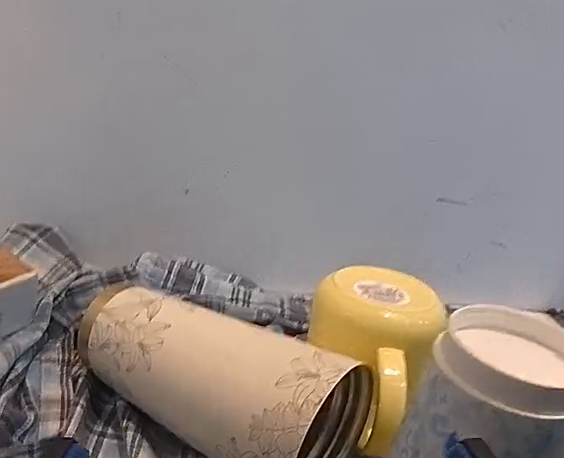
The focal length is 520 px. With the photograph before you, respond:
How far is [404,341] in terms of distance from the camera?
0.28 meters

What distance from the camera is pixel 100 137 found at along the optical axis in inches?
16.75

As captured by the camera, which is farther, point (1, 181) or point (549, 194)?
point (549, 194)

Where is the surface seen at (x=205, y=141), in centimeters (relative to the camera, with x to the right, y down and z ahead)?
(-6.6, -7.7, 44.2)

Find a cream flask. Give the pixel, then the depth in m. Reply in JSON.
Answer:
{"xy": [227, 391], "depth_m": 0.231}

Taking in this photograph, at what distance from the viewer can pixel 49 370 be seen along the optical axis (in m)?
0.30

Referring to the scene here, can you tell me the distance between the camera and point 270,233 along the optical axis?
0.48 meters

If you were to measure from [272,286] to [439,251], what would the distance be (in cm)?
17.4

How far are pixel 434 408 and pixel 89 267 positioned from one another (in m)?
0.37

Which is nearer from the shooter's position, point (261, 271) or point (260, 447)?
point (260, 447)

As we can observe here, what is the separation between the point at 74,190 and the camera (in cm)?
43.4

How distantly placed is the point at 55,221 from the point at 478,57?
424 millimetres

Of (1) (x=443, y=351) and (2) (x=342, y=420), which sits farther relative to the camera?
(2) (x=342, y=420)

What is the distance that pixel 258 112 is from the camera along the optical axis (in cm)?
44.2

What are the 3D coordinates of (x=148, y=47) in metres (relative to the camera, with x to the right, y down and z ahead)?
(-0.111, -0.157, 0.409)

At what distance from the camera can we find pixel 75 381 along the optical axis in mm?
295

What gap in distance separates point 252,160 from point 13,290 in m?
0.24

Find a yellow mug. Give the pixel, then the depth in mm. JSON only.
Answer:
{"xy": [378, 325], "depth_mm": 276}

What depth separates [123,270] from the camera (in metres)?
0.40
